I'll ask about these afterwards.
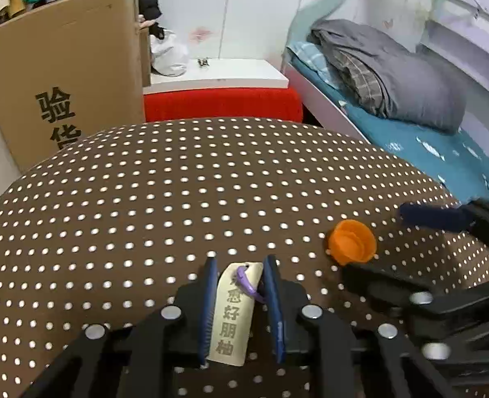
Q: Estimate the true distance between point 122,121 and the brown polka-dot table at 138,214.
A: about 59.8 centimeters
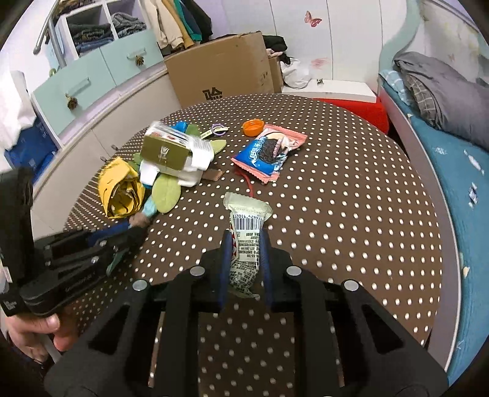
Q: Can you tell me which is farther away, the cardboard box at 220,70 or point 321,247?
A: the cardboard box at 220,70
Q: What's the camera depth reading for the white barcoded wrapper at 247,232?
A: about 11.7 centimeters
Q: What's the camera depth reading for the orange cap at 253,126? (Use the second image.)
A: about 25.1 centimeters
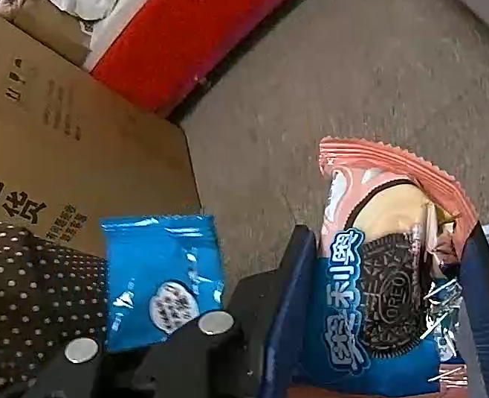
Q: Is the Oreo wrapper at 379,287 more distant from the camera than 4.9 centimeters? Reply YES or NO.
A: YES
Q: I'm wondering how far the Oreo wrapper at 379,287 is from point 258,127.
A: about 109.9 centimeters
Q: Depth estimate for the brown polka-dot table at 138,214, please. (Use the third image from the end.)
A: about 14.7 centimeters
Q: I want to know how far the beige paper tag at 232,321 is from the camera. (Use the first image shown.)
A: about 11.1 centimeters
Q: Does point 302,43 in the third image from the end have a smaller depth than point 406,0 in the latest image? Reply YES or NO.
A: NO
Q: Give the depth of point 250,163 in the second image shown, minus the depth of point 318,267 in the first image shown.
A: 5.1 centimeters
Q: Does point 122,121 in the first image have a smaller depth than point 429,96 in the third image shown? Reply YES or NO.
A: YES
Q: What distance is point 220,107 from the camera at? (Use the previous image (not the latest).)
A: about 35.5 centimeters
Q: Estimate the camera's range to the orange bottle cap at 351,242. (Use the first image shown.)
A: about 14.3 centimeters
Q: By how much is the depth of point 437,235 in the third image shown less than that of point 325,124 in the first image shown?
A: 97.8 centimeters
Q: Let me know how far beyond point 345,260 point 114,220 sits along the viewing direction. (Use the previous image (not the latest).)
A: about 8.8 centimeters
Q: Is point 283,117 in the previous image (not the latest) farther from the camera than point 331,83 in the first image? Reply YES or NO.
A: NO
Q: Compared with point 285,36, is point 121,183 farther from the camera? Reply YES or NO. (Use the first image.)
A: NO
